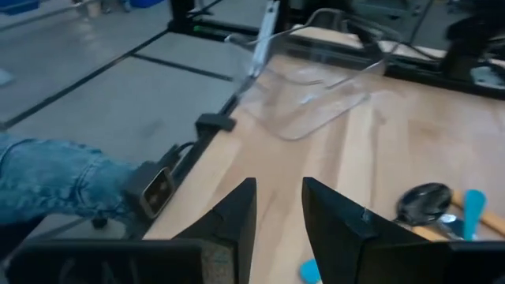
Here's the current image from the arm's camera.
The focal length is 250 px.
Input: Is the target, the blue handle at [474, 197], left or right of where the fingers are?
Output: right
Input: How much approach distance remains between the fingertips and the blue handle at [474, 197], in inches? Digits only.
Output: 6.7
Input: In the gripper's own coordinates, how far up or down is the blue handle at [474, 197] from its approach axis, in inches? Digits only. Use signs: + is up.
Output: -4.5
